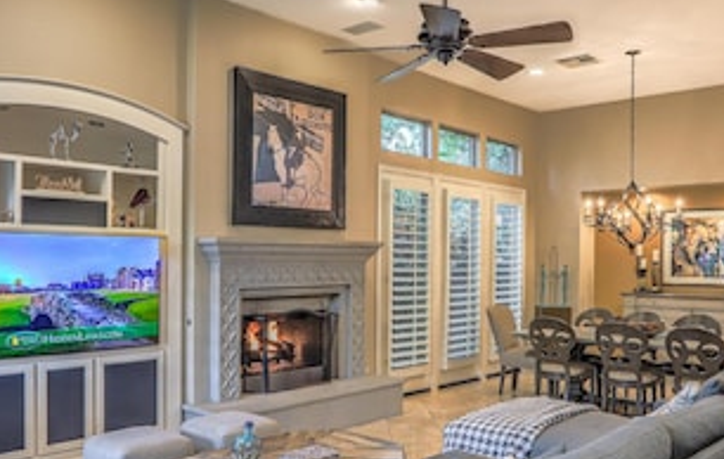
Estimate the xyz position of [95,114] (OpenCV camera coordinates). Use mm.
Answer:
(-1974, -843, 5005)

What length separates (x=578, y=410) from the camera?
175 inches

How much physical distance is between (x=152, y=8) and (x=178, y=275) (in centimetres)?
213

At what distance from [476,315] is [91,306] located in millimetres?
4966

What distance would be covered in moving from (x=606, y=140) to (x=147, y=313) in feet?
21.2

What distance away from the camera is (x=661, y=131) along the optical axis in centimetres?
858

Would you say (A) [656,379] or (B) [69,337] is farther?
(A) [656,379]

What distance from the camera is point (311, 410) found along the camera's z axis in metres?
5.74

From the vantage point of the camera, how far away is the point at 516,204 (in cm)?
923

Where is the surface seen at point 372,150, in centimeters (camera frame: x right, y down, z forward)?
(11, -83, 717)

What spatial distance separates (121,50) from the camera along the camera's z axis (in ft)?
17.0

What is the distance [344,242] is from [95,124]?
2539 mm

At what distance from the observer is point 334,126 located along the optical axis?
6599 millimetres

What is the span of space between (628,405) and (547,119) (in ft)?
14.4

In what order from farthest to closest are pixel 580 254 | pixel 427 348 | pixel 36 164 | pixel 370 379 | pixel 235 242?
pixel 580 254 > pixel 427 348 > pixel 370 379 > pixel 235 242 > pixel 36 164

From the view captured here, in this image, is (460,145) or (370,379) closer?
(370,379)

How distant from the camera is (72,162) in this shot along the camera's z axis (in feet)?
16.0

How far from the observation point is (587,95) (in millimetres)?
8783

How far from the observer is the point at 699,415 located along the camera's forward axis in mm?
2768

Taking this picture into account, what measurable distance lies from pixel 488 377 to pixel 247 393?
12.6 feet

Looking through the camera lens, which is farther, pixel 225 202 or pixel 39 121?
pixel 225 202

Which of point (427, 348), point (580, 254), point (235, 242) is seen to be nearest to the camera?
point (235, 242)

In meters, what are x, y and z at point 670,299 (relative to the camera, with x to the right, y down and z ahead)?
(3.94, 0.90, 8.68)
